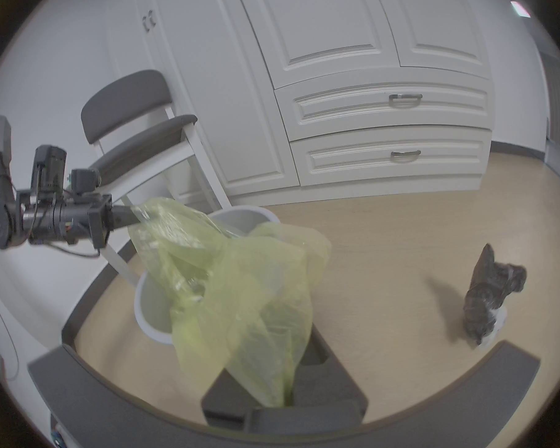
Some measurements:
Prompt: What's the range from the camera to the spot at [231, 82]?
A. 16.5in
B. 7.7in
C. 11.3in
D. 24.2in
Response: A

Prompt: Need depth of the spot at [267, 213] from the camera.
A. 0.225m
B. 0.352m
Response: A

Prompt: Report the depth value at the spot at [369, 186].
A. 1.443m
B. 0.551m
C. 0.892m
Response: B

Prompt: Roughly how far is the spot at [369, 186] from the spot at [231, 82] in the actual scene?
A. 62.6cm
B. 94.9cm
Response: A

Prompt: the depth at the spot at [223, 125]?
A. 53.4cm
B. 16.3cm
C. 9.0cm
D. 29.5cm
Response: A

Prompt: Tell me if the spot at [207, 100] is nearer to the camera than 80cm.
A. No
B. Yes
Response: B

